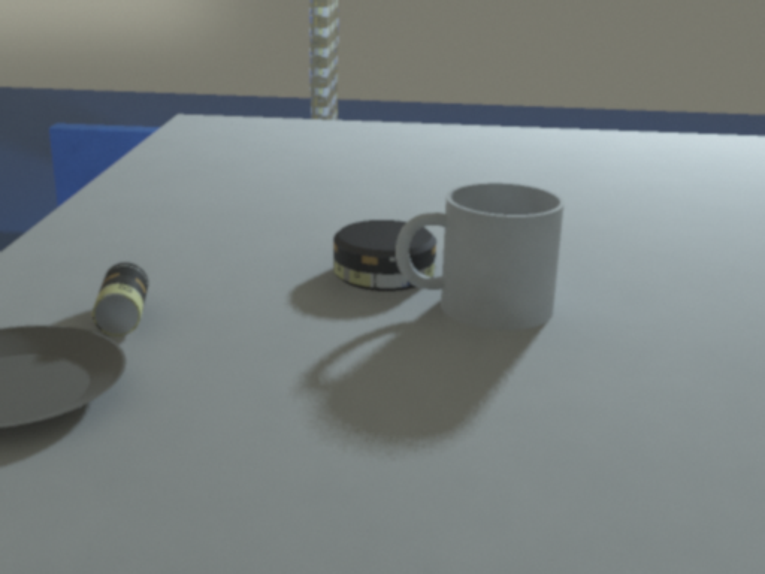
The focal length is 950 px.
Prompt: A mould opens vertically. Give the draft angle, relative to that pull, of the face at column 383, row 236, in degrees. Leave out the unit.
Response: 90

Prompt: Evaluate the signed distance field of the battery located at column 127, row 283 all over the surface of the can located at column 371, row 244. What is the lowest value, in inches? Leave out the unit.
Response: 5.9

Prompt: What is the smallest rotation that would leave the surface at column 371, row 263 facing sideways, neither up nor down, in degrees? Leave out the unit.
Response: 1

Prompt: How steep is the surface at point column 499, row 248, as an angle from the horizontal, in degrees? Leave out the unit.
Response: 90

